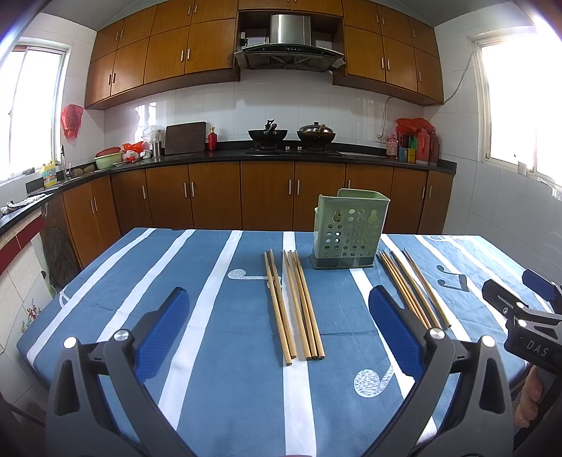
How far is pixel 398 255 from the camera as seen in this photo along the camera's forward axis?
458mm

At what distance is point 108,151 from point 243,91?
57.94 inches

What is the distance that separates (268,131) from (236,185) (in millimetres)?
462

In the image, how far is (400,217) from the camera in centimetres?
166.4

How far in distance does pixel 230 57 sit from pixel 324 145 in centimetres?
108.3

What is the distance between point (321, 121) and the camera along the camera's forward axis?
186.2 centimetres

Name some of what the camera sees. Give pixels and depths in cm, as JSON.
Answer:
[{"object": "green perforated utensil holder", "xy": [350, 230], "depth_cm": 38.0}, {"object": "blue striped tablecloth", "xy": [217, 387], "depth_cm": 18.1}]

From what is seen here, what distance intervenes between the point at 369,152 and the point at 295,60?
116.6 centimetres

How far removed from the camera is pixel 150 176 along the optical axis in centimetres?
140.7

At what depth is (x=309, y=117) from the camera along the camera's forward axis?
184.6cm

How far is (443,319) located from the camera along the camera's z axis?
0.255m

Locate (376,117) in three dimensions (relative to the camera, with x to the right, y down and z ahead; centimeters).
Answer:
(99.3, -115.0, 185.2)

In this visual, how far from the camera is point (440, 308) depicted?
0.274m

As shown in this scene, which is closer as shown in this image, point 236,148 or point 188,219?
point 188,219

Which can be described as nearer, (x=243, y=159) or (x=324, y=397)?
(x=324, y=397)

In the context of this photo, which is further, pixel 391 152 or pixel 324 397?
pixel 391 152

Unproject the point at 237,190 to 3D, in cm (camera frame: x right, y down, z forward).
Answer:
(-30.5, -27.8, 150.9)

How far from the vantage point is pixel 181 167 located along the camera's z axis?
4.614ft
